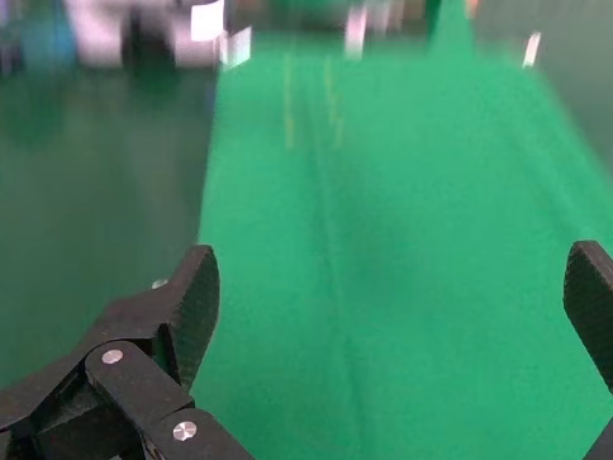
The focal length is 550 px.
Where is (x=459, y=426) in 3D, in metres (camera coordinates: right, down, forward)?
(0.144, 0.184, 0.507)

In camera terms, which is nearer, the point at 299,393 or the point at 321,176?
the point at 299,393

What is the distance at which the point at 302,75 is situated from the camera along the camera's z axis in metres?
0.955

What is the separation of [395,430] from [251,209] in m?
0.341

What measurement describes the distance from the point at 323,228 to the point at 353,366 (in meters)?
0.198

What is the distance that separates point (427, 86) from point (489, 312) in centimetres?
46.1

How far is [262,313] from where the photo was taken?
611mm

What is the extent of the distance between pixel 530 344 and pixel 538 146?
0.351m

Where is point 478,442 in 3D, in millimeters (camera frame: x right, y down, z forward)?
(158, 196, 495)

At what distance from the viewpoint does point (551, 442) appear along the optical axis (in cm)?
48.9

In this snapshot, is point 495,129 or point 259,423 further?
point 495,129

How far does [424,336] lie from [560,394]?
144 millimetres

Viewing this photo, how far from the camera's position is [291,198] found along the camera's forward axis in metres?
0.739

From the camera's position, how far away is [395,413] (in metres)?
0.520

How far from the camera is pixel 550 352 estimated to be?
55.3cm

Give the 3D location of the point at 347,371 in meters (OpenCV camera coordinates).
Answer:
(0.042, 0.143, 0.555)

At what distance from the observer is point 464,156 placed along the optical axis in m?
0.782

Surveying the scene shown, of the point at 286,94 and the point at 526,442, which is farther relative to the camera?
the point at 286,94

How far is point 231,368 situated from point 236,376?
0.011 meters

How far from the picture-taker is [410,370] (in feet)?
1.806

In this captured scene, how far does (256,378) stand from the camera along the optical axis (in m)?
0.555
